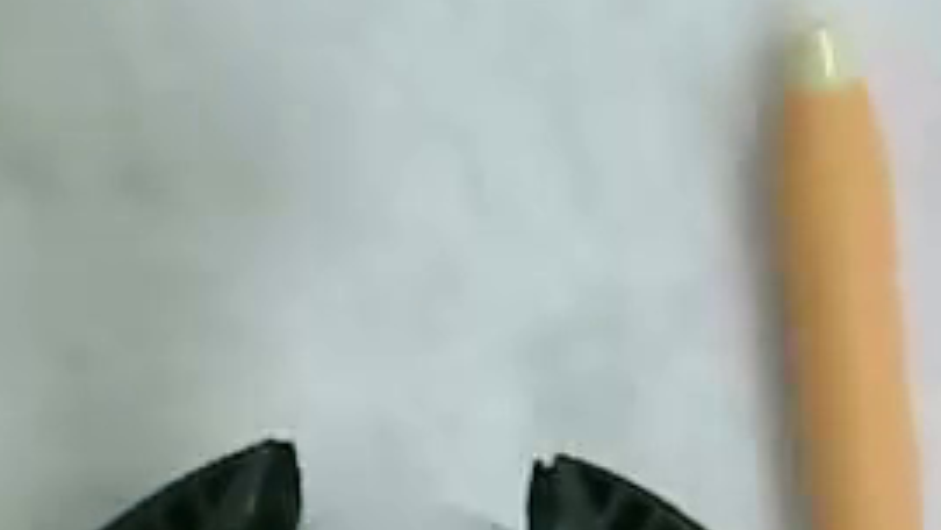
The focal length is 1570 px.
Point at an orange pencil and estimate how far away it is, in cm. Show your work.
Position in the image: (834, 193)
Endpoints: (795, 384), (902, 373)
Apparent size = √((902 − 795)² + (384 − 373)²) = 108 px
Real size ≈ 1.1 cm
Distance from the camera = focal length × real size ÷ apparent size = 1570 × 1.1 ÷ 108 = 16.0 cm
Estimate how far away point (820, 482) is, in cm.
16.6
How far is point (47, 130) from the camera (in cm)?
15.7
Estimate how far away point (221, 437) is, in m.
0.170
